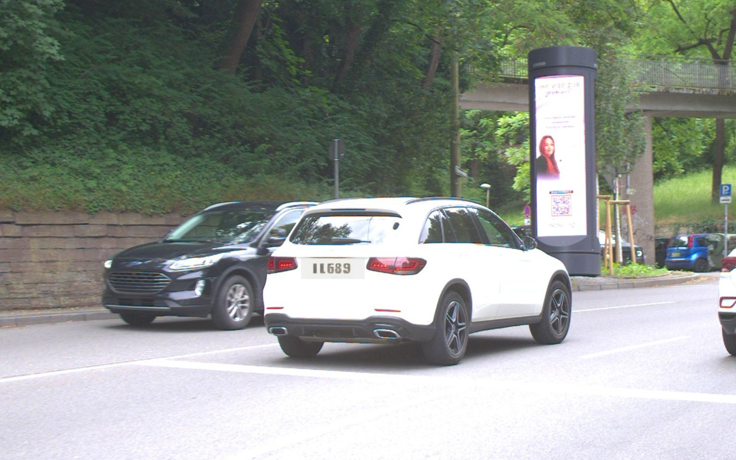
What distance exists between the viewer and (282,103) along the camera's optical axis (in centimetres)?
3132

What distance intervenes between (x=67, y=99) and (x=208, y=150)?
3208 mm

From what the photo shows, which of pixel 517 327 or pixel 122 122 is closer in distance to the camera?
pixel 517 327

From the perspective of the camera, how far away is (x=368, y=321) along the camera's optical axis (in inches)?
581

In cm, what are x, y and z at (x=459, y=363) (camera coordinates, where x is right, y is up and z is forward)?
(91, -132, 1606)

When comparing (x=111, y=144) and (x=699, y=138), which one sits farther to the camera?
(x=699, y=138)

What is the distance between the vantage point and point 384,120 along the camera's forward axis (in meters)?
38.2

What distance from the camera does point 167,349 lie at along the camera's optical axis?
57.0 ft

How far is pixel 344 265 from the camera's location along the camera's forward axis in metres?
15.0

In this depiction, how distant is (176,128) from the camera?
28.8 metres

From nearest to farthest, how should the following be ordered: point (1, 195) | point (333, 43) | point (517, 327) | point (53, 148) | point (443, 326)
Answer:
1. point (443, 326)
2. point (517, 327)
3. point (1, 195)
4. point (53, 148)
5. point (333, 43)

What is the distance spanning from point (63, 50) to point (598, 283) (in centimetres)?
1208

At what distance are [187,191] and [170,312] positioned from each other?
7.63m

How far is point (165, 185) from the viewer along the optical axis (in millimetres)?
27726

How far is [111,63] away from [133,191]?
2.97 m

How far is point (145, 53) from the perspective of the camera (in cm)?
2844

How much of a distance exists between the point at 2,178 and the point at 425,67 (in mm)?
20291

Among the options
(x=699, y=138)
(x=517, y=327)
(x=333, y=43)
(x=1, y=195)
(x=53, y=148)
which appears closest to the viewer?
(x=517, y=327)

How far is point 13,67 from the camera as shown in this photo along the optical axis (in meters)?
28.0

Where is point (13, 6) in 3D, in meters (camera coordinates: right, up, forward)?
(-5.63, 3.53, 25.71)

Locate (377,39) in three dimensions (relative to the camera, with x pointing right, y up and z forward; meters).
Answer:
(0.24, 4.99, 42.54)

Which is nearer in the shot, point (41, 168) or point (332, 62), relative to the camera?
point (41, 168)

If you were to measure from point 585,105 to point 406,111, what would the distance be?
5.18m
